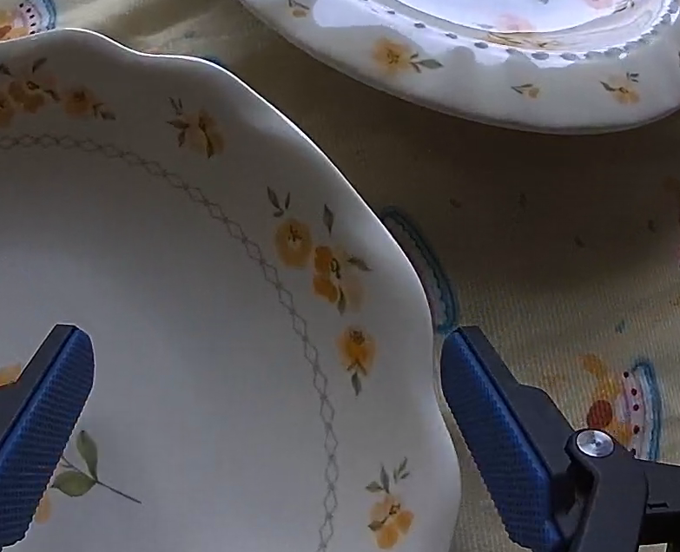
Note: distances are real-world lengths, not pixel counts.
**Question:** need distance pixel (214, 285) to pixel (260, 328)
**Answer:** 0.6 inches

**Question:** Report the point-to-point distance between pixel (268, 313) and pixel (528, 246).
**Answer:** 3.0 inches

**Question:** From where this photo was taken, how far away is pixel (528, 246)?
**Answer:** 5.8 inches

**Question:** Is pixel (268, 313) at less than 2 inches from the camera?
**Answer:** No

